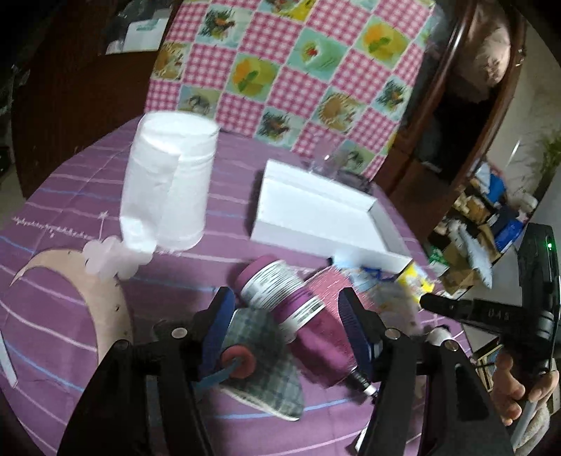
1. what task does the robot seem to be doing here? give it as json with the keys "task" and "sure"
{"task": "reaching for items on a cluttered table, maybe to pick one up", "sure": false}
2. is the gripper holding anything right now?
nothing clearly, jaws look open
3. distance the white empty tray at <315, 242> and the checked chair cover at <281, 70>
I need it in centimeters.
My estimate is 43.9 centimetres.
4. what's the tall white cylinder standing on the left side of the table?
it looks like a roll of white paper towel standing on its end.
